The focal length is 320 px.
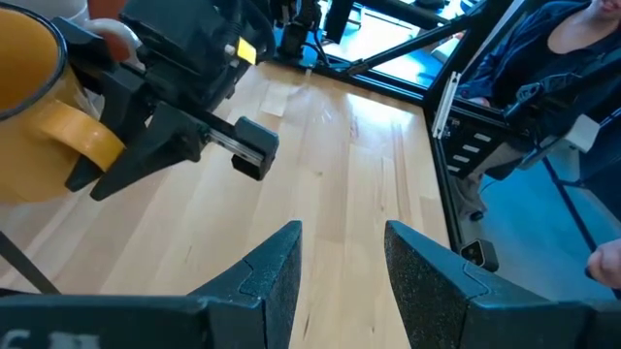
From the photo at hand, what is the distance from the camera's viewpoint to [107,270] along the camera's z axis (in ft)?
1.199

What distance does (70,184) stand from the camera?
0.229m

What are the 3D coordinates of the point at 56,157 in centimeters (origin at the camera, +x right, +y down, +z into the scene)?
(-17.4, -1.4, 21.1)

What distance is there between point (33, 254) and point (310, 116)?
484mm

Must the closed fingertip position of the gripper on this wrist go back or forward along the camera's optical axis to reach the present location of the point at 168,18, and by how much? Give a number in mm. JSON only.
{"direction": "forward", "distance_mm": 90}

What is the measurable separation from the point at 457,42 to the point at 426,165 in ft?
0.923

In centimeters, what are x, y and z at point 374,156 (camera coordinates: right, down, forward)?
(12.3, -4.3, 63.2)

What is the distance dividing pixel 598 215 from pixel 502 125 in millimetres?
2214

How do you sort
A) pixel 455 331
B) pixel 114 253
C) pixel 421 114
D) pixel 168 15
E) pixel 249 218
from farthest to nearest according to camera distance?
pixel 421 114 > pixel 249 218 > pixel 114 253 > pixel 168 15 > pixel 455 331

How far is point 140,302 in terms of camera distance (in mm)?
35

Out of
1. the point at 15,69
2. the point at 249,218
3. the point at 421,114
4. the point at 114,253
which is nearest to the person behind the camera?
the point at 15,69

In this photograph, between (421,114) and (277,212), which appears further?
(421,114)

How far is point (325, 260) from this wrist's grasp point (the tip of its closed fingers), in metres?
0.362

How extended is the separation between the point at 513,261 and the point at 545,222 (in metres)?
0.548

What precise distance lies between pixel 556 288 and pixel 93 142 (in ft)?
7.305

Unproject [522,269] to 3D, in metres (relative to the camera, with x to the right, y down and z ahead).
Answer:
(1.174, 0.515, 1.742)

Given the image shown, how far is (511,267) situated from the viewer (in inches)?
68.35

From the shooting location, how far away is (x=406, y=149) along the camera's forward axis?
676 mm

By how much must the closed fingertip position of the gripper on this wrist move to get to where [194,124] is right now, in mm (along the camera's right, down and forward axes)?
(-97, -59, 121)

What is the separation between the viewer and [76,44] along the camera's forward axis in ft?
0.722

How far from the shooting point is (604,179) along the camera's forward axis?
7.705 ft

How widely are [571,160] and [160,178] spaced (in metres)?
3.377

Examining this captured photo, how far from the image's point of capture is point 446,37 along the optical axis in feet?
2.174

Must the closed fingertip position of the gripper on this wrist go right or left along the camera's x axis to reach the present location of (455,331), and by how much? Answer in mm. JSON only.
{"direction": "right", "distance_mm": 19}

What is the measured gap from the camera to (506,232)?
6.236 feet

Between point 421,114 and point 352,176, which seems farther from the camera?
point 421,114

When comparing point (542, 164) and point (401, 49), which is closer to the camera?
point (401, 49)
